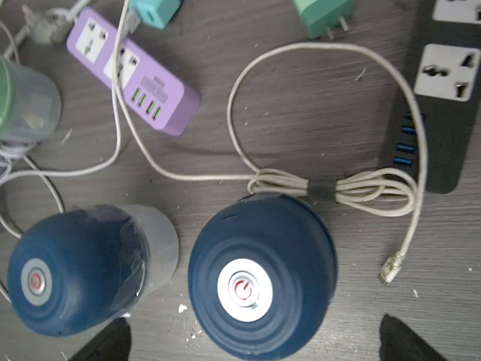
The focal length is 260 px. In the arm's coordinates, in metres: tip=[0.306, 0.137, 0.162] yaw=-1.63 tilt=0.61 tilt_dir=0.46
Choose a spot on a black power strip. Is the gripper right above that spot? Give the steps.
Black power strip: pixel (448, 70)
Spot straight below the gripper: (285, 293)
Error right in the image ~ 0.096 m
Error up in the image ~ 0.126 m
Image right, in the arm's axes = (cos(yaw), sin(yaw)) = (cos(-1.63), sin(-1.63)) = (-0.059, -0.998)
Image up, in the arm's axes = (-sin(yaw), cos(yaw)) = (0.998, -0.059)
Move = error right * image right + error up * image up = 0.096 * (-0.059, -0.998) + 0.126 * (0.998, -0.059) = (0.120, -0.103) m
Target = tip + move = (0.306, 0.137) + (0.120, -0.103) = (0.426, 0.034) m
Distance to move = sqrt(0.120**2 + (-0.103)**2) = 0.158 m
Lined up (within 0.02 m)? 0.158 >= 0.02, so no
